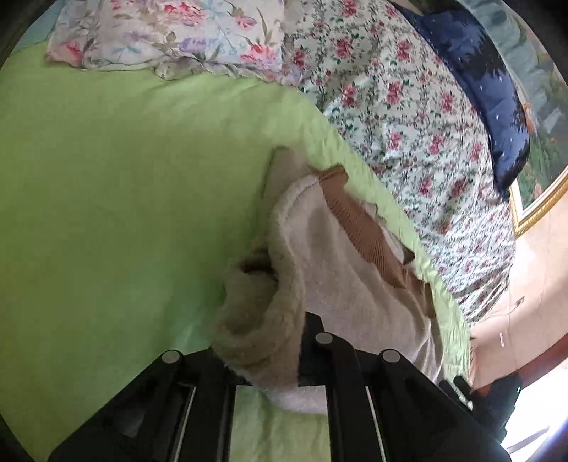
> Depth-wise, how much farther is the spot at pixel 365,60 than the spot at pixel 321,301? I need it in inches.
6 inches.
